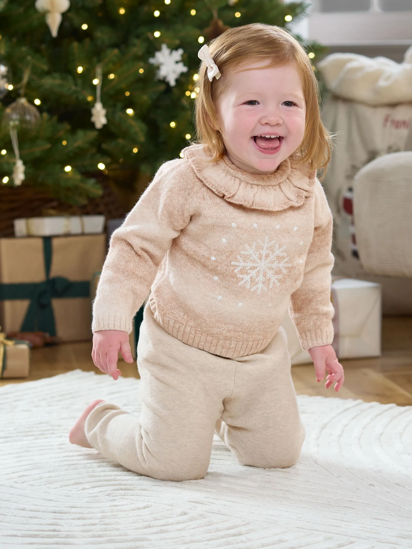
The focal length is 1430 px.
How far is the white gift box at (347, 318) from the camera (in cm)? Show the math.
Edge pixels: (281, 322), (381, 322)
Actual span ≈ 18.0 cm
Apparent span = 381 − 281 = 100 px
Depth = focal length × actual span ÷ apparent span = 1430 × 18.0 ÷ 100 = 257.4 cm
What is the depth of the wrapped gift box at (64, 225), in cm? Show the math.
Edge pixels: (13, 228), (105, 223)
Actual span ≈ 17.8 cm
Apparent span = √((105 − 13)² + (228 − 223)²) = 92 px
Depth = focal length × actual span ÷ apparent span = 1430 × 17.8 ÷ 92 = 276.7 cm
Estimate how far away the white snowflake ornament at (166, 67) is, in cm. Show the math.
Edge pixels: (182, 48), (157, 78)
Actual span ≈ 7.5 cm
Apparent span = √((182 − 157)² + (78 − 48)²) = 39 px
Depth = focal length × actual span ÷ apparent span = 1430 × 7.5 ÷ 39 = 275.0 cm
